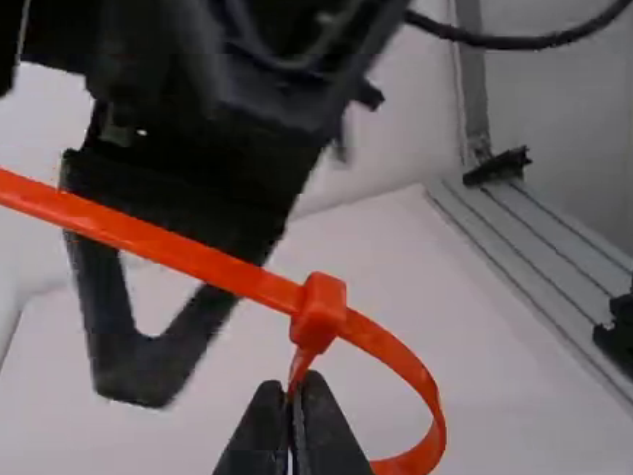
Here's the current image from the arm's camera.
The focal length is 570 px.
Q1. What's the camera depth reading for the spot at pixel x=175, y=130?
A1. about 0.157 m

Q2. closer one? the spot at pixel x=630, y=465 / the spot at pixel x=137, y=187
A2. the spot at pixel x=137, y=187

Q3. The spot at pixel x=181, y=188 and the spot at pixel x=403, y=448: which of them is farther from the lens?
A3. the spot at pixel x=403, y=448

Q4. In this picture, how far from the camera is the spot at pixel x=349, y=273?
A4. about 0.803 m

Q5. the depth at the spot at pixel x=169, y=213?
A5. about 0.152 m

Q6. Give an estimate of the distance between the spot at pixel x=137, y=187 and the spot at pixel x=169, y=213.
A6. about 0.011 m

